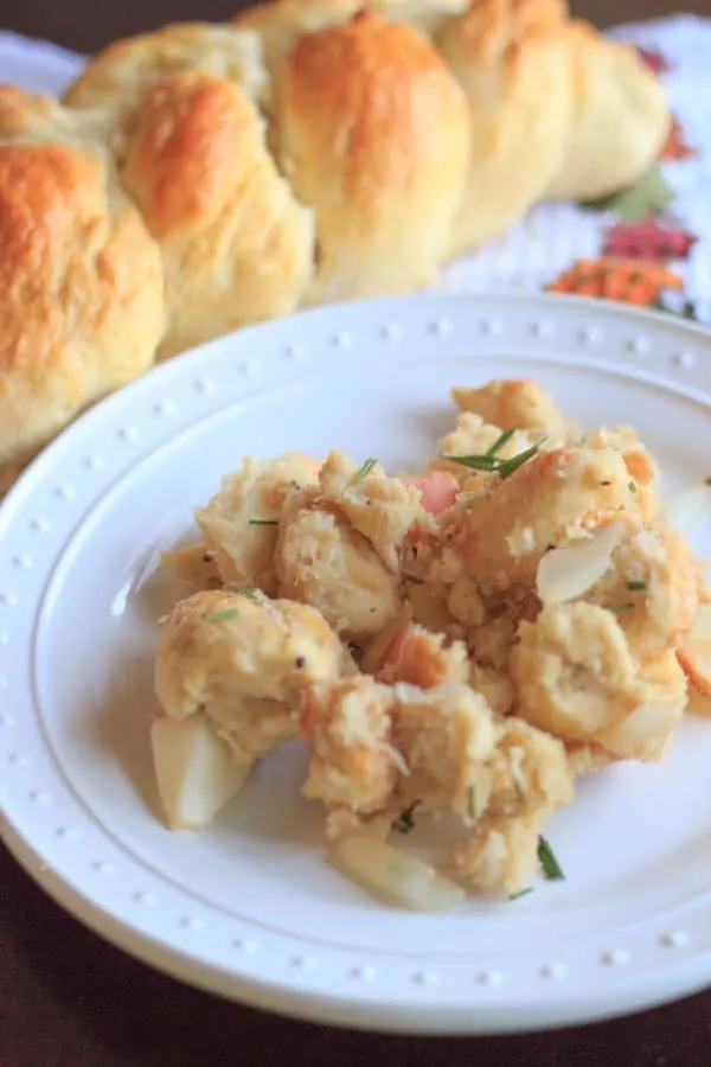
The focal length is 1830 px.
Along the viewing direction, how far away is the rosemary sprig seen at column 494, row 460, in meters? About 0.459 m.
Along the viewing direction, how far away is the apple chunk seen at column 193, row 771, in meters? About 0.413 m.
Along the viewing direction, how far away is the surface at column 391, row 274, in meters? About 0.544 m.
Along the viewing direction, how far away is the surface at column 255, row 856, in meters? About 0.408 m.
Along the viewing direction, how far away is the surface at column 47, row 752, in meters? About 0.422 m.
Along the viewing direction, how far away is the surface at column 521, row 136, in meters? About 0.561 m.
